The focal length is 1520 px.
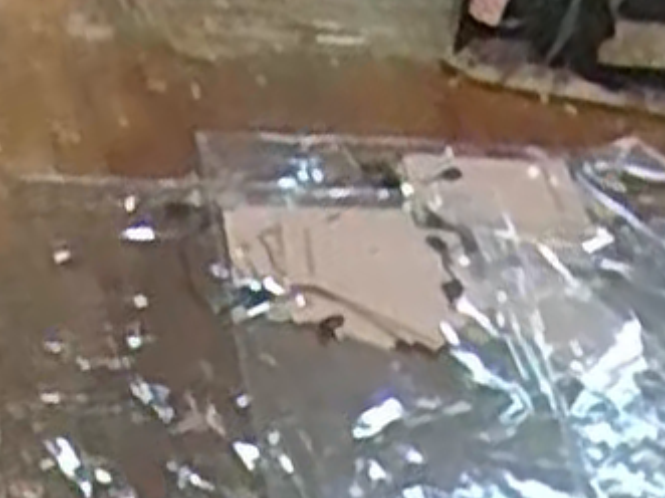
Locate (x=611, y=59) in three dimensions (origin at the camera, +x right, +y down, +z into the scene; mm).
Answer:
(145, -98, 813)

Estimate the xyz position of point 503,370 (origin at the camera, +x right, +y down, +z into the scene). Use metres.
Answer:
(0.067, 0.048, 0.604)

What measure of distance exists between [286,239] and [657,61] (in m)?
0.262

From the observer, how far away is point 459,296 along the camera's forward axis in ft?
2.079

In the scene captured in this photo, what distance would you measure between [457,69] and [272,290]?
0.866 ft

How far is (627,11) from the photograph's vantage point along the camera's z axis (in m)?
0.804

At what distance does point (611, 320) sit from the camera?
0.642 meters

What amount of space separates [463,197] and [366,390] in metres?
0.142

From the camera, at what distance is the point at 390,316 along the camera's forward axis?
0.611 m

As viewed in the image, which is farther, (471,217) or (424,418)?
(471,217)

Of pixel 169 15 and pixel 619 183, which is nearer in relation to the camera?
pixel 619 183

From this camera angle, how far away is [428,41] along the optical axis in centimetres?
88.8

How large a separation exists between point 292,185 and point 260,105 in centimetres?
13.4

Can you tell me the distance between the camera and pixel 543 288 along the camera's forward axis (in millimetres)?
656

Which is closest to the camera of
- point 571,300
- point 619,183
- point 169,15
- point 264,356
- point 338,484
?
point 338,484

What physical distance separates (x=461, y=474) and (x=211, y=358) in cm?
10.0

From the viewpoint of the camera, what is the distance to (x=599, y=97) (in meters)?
0.824

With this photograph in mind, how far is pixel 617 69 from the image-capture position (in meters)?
0.817

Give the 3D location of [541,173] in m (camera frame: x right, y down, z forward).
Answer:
(0.097, -0.035, 0.719)

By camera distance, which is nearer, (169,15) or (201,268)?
(201,268)

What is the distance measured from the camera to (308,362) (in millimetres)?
593

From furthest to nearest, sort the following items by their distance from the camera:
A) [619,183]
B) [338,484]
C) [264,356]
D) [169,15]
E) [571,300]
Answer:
[169,15]
[619,183]
[571,300]
[264,356]
[338,484]

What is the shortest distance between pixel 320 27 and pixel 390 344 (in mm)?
289
